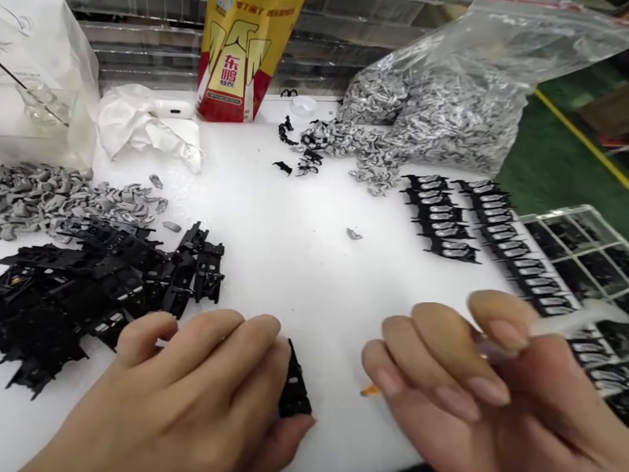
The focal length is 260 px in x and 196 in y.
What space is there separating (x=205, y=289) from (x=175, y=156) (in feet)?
0.509

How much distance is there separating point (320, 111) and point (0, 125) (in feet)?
1.061

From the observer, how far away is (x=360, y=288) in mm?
247

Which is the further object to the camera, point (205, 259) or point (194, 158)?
point (194, 158)

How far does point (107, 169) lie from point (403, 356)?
26.1cm

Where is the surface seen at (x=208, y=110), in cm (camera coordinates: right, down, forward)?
(-10.5, -16.9, 24.4)

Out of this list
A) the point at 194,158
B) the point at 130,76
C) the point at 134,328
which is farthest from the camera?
the point at 130,76

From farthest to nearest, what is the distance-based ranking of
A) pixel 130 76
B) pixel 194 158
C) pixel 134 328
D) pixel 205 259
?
pixel 130 76, pixel 194 158, pixel 205 259, pixel 134 328

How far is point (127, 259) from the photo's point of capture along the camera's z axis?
14.5 centimetres

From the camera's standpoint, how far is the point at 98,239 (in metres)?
0.134

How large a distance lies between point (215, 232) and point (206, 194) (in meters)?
0.047

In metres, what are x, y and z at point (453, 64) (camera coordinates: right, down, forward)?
(0.126, -0.220, 0.300)

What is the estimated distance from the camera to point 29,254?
0.122m

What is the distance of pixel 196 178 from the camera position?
21.5 centimetres

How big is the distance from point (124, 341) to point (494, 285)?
1.052ft

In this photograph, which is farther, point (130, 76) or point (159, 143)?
point (130, 76)

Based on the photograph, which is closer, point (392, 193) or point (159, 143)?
point (159, 143)

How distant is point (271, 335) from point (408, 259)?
7.07 inches

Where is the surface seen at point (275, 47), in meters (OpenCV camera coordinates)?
(-0.030, -0.192, 0.198)

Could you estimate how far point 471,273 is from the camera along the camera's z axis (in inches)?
12.02

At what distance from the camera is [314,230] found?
247 mm

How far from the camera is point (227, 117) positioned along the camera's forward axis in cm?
25.4

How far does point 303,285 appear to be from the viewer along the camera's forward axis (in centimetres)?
22.5
